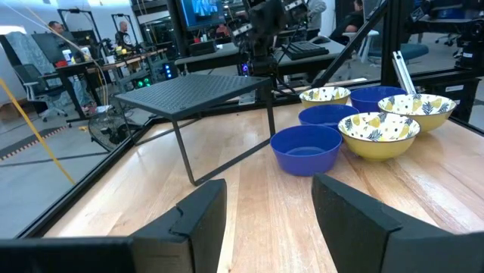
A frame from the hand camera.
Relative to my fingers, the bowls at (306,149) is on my right.
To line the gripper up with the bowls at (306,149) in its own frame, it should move 11 cm to the right and 12 cm down.
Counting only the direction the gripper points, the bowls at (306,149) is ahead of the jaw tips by 34 cm.
